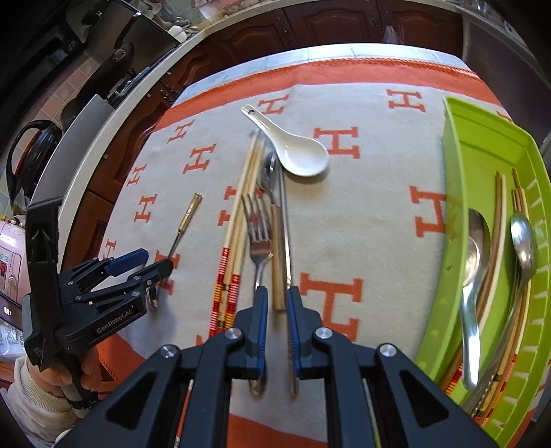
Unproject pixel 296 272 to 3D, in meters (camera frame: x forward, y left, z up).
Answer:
(0.155, -0.015, -0.026)

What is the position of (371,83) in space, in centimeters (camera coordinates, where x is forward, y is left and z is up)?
(19.8, -12.3, 19.9)

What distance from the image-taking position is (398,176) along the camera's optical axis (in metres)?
0.15

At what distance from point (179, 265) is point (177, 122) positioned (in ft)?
0.98

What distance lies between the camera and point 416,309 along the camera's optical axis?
11.4 centimetres

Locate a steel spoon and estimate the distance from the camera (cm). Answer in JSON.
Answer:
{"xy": [268, 169], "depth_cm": 19.5}

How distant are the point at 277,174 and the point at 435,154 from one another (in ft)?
0.51

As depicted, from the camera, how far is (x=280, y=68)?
11.02 inches

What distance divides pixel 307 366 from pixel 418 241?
0.12 meters

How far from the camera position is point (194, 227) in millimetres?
210

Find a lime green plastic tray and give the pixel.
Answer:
(482,145)

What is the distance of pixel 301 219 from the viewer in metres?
0.17

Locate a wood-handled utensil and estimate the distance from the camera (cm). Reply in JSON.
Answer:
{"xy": [278, 261], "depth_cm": 16.0}

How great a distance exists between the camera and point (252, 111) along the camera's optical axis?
0.669 ft

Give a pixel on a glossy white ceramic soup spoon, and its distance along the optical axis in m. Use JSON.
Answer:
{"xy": [293, 148], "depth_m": 0.191}

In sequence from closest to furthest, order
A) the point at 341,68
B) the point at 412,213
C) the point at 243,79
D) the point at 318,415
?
the point at 318,415
the point at 412,213
the point at 341,68
the point at 243,79

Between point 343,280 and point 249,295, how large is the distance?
0.07m

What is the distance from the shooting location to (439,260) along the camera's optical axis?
0.388 feet

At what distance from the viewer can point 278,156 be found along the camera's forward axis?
189 millimetres

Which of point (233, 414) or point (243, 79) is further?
point (243, 79)

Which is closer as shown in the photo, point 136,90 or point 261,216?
point 261,216

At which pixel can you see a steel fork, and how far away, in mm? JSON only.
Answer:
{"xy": [257, 237], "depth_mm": 175}
